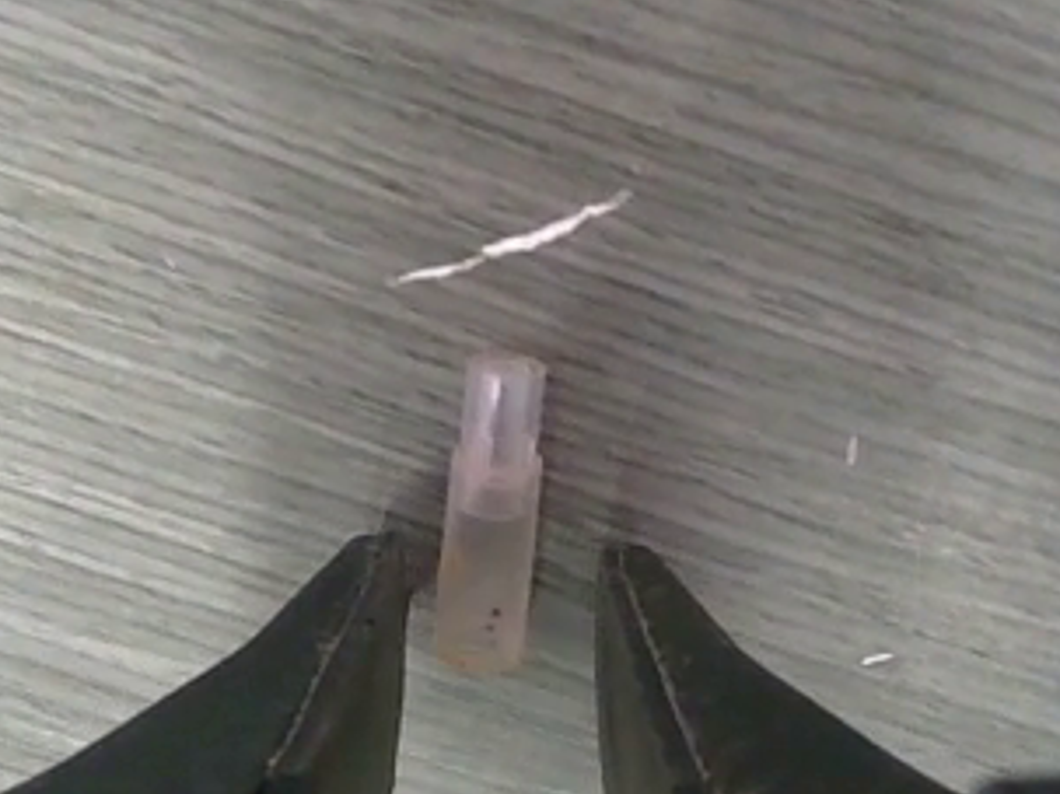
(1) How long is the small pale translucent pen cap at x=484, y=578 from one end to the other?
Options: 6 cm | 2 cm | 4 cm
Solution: 4 cm
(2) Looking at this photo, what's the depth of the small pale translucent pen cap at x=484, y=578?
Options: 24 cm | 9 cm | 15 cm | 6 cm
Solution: 15 cm
